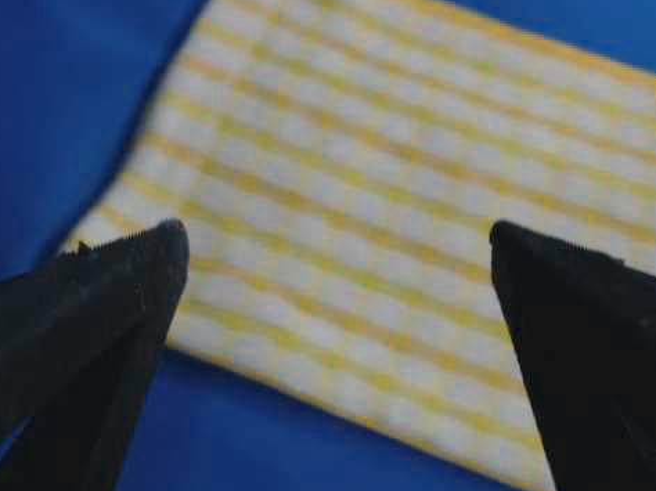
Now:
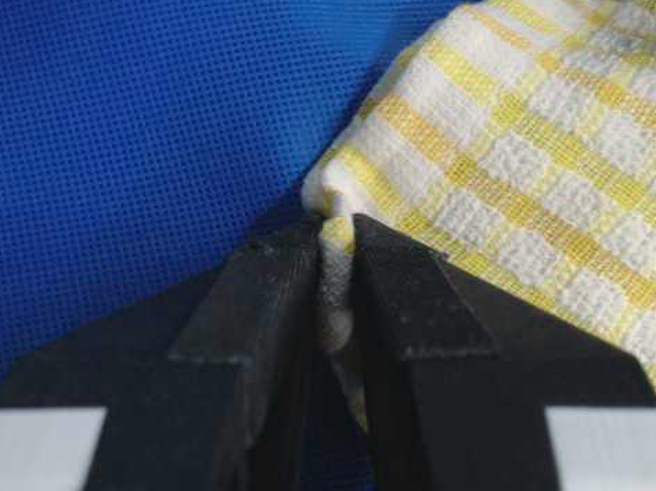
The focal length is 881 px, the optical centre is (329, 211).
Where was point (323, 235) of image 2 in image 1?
moved
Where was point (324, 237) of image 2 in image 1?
moved
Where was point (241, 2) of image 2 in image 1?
[13, 46]
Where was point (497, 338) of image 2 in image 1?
on the gripper
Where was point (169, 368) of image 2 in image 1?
on the gripper
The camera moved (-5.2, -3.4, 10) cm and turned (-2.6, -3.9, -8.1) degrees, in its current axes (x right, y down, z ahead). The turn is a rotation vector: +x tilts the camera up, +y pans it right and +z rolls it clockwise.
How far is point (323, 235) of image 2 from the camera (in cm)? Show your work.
Same point in image 1: it moved, so can't triangulate
Estimated depth ≈ 13.9 cm
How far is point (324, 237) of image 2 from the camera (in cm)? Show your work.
Same point in image 1: it moved, so can't triangulate
Estimated depth ≈ 13.8 cm
